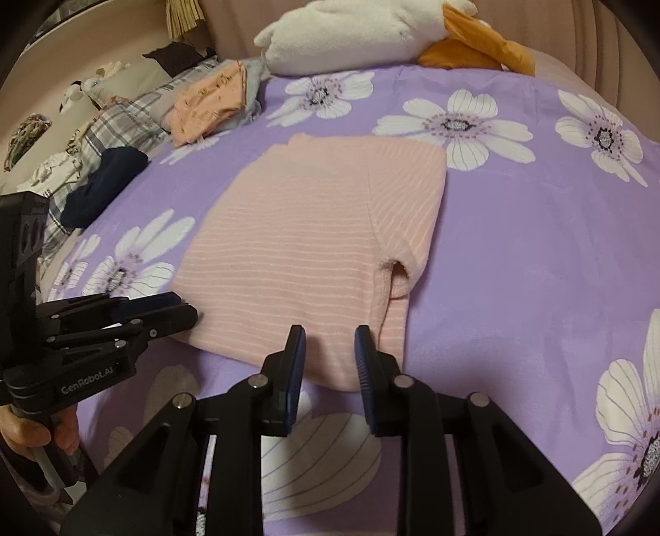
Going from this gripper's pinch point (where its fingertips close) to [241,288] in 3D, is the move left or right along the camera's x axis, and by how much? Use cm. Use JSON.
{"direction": "left", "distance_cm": 6.1}

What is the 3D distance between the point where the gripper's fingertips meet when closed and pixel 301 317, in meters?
0.02

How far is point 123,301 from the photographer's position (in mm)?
140

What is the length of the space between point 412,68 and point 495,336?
1.608ft

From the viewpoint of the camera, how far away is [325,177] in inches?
8.11

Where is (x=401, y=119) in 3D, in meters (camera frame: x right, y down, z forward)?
(0.107, -0.227, 0.324)

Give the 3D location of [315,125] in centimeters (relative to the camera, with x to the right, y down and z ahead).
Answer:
(-2.5, -24.1, 37.3)

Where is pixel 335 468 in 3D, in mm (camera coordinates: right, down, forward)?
(2, 104, 102)

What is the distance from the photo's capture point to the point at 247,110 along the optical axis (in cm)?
48.4

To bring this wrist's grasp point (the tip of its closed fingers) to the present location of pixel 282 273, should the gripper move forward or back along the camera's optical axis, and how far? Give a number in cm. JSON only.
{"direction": "forward", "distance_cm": 2.9}

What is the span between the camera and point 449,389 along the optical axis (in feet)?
0.38

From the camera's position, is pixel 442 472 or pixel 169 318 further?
pixel 169 318

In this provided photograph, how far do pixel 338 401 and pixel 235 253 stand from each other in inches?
4.85

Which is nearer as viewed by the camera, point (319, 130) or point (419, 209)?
point (419, 209)

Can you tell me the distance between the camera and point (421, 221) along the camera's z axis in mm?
154

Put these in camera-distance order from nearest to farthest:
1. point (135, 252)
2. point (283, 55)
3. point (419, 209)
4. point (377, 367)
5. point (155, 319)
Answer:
point (377, 367)
point (155, 319)
point (419, 209)
point (135, 252)
point (283, 55)

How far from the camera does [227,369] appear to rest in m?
0.15

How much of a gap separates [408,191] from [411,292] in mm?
75

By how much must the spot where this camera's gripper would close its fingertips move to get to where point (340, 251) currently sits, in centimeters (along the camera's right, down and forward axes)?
(0.5, -4.8, 2.5)

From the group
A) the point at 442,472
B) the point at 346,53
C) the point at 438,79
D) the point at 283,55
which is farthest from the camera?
the point at 283,55

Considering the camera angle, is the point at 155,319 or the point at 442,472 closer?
the point at 442,472

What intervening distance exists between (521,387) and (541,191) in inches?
7.89

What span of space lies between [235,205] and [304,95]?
41.9 cm

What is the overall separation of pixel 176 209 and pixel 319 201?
10.00 inches

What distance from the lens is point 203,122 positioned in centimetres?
49.8

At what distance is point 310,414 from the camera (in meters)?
0.12

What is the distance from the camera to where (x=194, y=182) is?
0.36m
